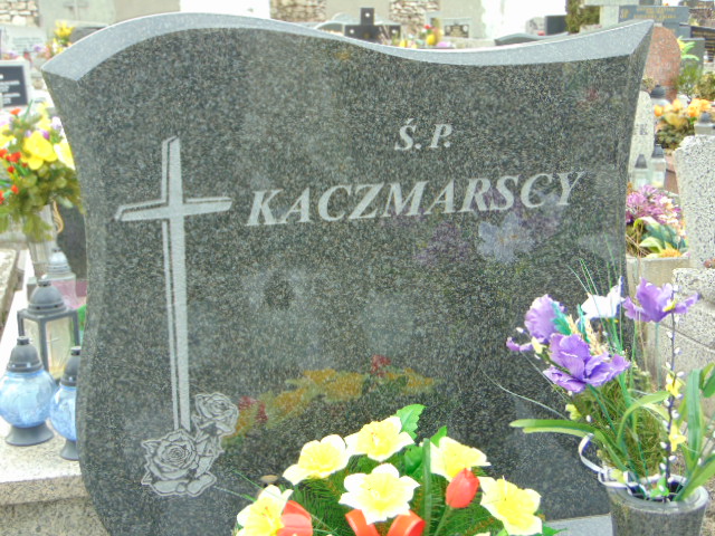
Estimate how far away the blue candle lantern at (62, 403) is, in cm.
230.0
